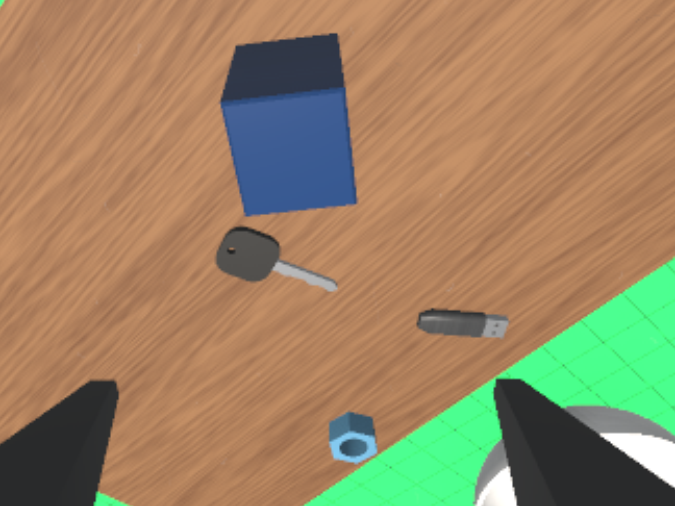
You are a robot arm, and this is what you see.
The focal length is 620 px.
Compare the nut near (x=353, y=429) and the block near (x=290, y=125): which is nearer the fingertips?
the block
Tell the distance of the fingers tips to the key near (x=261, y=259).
16.8 cm
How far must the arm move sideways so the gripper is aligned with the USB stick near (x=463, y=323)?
7.8 cm to the right
